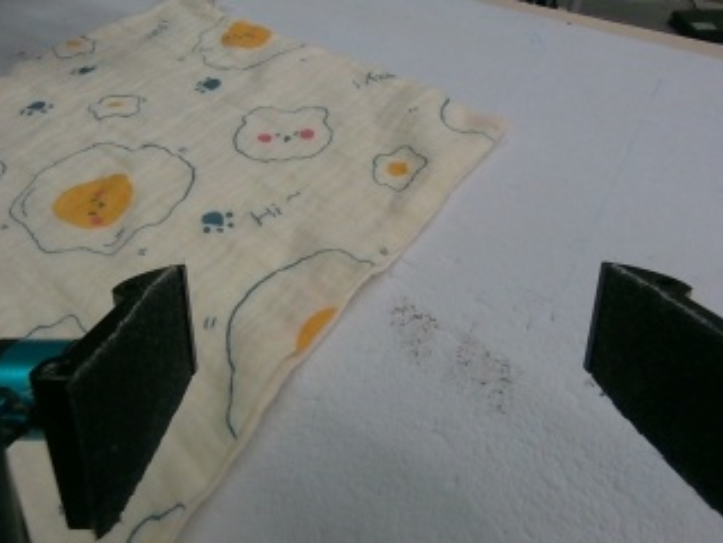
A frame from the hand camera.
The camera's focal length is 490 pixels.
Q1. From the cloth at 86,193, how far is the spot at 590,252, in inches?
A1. 8.9

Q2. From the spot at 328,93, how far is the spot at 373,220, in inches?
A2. 4.4

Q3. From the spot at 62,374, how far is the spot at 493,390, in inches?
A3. 5.3

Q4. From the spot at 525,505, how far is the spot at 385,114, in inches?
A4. 8.1

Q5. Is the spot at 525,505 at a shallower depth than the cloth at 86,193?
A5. Yes.

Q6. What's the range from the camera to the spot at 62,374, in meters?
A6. 0.061

